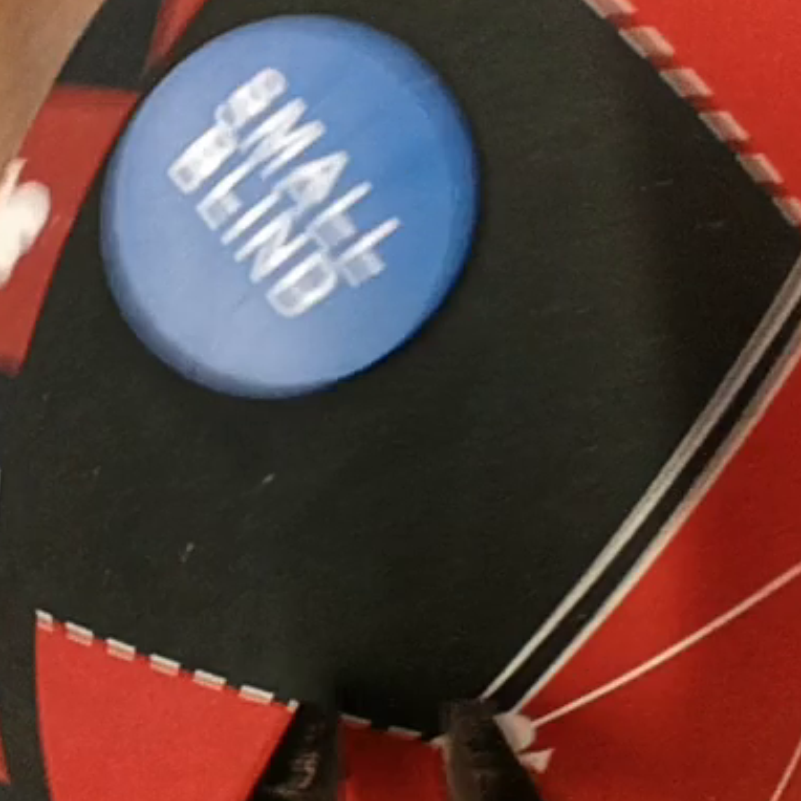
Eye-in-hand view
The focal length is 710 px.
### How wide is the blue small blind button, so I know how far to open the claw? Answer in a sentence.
Measured across, the blue small blind button comes to 54 mm.

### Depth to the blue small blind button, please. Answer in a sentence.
Seen from the camera, the blue small blind button lies at a depth of 92 mm.

